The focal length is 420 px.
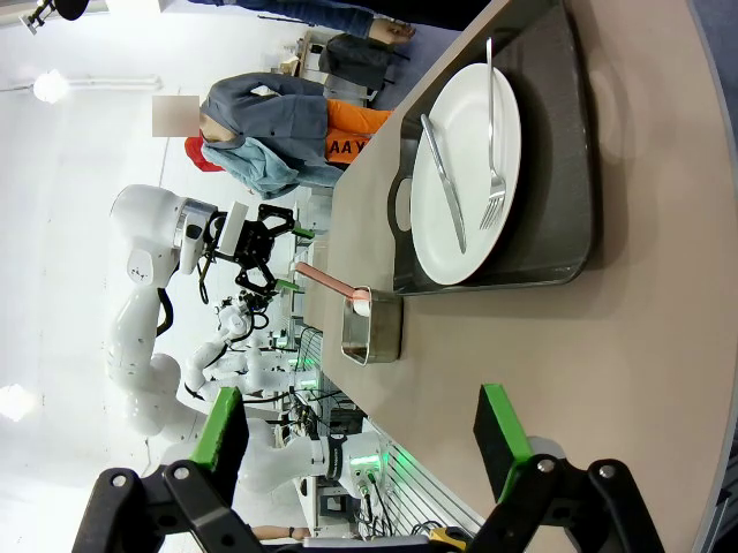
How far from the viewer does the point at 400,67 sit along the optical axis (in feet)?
10.41

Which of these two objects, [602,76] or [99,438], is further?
[99,438]

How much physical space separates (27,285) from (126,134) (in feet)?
6.67

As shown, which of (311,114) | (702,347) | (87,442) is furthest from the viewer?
(87,442)

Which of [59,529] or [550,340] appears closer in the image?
[550,340]

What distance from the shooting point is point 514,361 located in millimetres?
371

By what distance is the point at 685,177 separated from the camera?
20.5 centimetres

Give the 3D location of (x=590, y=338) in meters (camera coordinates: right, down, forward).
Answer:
(0.165, 0.041, 0.284)

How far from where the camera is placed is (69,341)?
3720 mm

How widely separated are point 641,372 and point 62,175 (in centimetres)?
512.7

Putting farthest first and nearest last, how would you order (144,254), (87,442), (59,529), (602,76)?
(87,442) → (59,529) → (144,254) → (602,76)

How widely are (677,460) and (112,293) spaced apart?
4.76 metres

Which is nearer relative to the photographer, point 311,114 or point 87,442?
point 311,114

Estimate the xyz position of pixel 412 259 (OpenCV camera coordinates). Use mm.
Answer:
(59, -34, 598)

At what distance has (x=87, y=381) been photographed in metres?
3.79

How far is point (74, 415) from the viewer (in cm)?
370.7

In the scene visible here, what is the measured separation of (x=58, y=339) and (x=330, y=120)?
389.7 cm

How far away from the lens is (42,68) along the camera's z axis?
3252mm

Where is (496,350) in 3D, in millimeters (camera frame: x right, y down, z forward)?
(125, 67, 403)

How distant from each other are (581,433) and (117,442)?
501.8 centimetres

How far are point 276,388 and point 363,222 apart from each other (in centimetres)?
154.9

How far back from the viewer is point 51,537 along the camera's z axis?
288.7 cm

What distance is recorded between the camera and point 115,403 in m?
3.91
